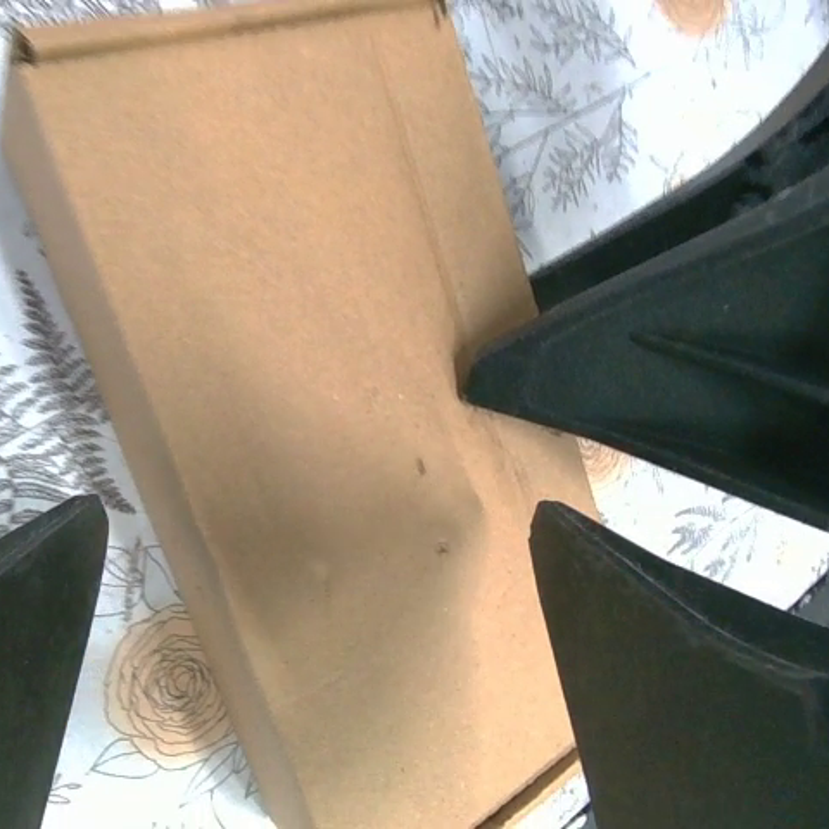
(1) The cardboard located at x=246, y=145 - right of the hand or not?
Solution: no
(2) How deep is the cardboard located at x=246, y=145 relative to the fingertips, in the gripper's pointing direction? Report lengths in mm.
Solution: 47
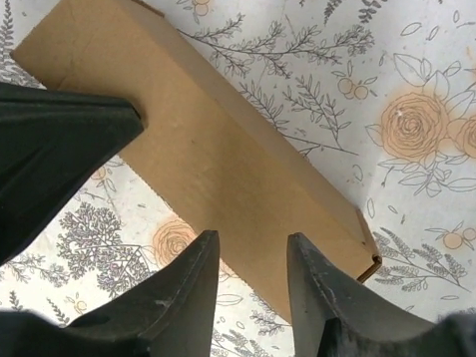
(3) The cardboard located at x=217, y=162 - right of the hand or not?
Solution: no
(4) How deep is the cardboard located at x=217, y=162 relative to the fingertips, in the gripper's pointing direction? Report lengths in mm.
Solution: 48
